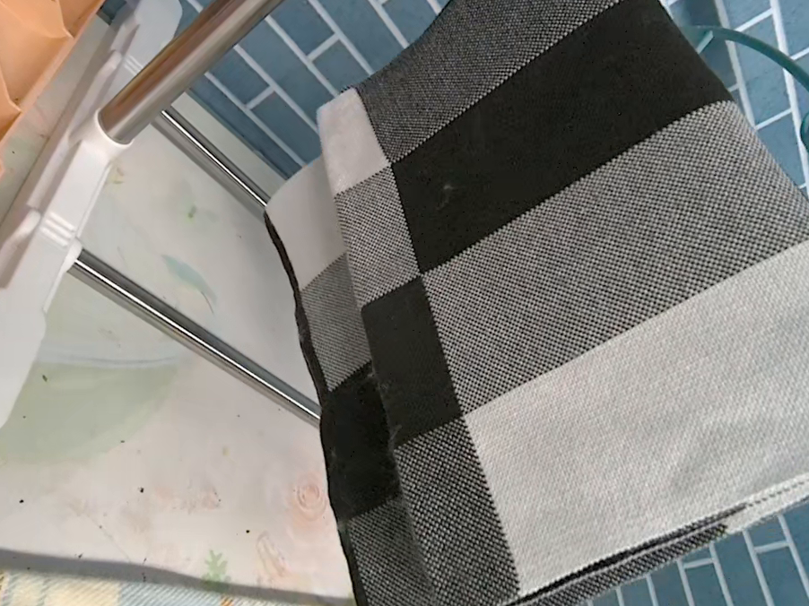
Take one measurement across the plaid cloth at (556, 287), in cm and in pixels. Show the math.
True size ≈ 26.8 cm
Edge pixels: (432, 23), (681, 553)
Size in pixels = √((681 - 432)² + (553 - 23)²) = 586 px
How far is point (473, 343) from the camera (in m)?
0.27
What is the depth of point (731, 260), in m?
0.24
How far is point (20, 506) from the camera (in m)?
0.30
